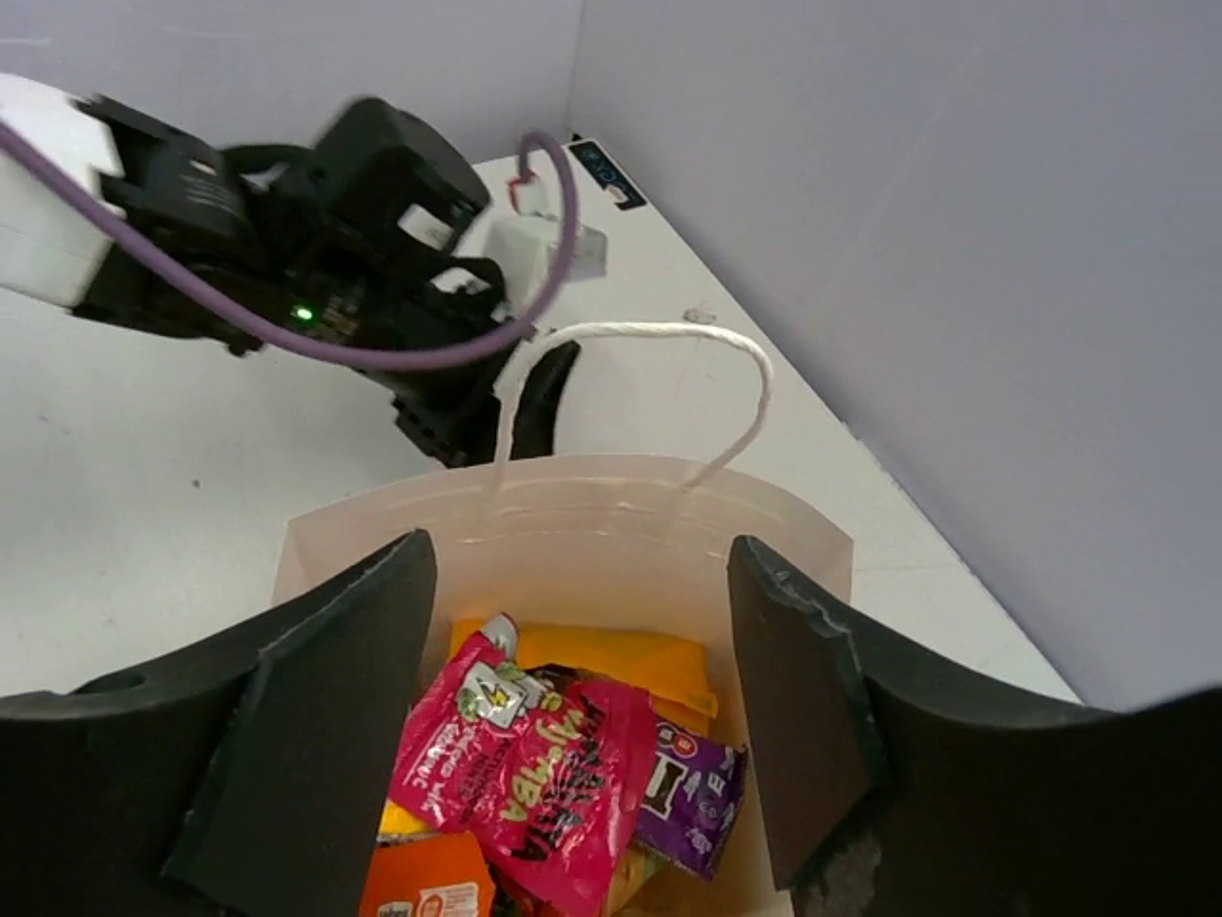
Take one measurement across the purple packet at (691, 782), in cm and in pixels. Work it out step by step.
True size ≈ 5.1 cm
Edges: (662, 856), (708, 740)
Size in the image = sqrt((708 - 662)^2 + (856 - 740)^2) = 125 px
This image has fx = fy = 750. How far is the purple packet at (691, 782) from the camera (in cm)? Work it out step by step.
Depth = focal length * true size / size in the image = 750 * 5.1 / 125 = 30.6 cm
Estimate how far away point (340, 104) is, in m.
0.68
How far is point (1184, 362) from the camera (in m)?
0.43
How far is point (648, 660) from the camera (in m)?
0.36
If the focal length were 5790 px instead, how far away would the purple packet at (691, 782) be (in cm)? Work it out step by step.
Depth = focal length * true size / size in the image = 5790 * 5.1 / 125 = 236.2 cm
